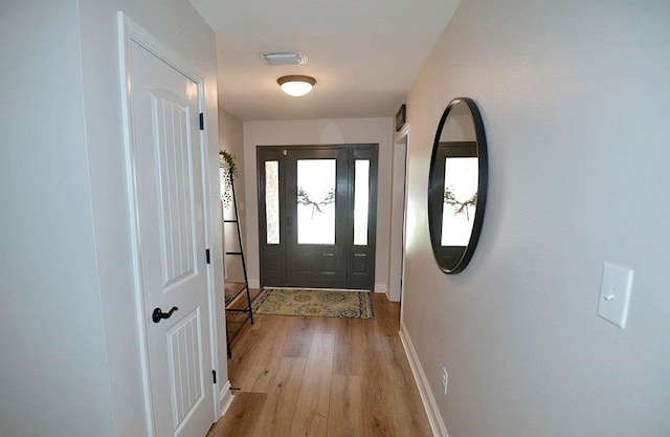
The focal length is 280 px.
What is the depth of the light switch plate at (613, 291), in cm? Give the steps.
Opposite edges: (619, 265), (611, 323)
True size ≈ 12.4 cm
Apparent size = √((619 − 611)² + (323 − 265)²) = 59 px
Depth = focal length × true size / apparent size = 280 × 12.4 / 59 = 58.8 cm
